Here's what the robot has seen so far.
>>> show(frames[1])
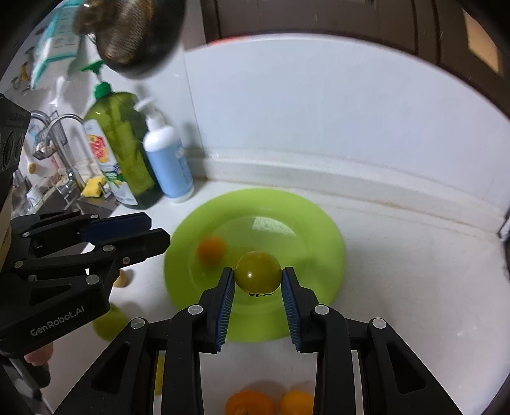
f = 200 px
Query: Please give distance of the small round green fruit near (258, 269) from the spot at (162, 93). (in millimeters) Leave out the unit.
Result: 351
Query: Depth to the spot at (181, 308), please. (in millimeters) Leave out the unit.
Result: 183
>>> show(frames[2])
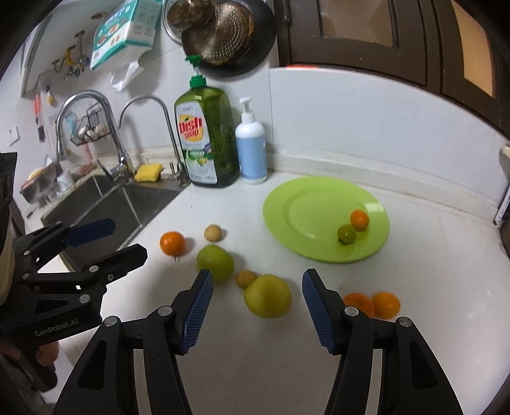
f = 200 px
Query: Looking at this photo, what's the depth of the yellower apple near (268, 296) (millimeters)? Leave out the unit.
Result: 187
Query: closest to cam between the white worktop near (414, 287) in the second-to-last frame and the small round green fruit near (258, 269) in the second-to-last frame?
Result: small round green fruit
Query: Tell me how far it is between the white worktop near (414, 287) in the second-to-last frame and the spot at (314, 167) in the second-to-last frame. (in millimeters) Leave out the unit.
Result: 235
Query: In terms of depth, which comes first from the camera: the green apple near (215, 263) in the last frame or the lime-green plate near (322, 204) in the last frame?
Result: green apple
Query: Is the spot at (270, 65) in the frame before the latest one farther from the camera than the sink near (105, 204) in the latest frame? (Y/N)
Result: N
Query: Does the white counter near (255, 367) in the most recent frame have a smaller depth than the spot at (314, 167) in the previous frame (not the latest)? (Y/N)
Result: Y
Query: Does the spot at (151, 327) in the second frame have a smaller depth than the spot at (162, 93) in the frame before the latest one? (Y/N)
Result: Y
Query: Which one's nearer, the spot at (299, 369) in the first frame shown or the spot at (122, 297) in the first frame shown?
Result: spot at (299, 369) in the first frame shown
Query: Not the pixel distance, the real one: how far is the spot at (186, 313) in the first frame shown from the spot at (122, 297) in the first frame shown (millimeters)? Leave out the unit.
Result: 218
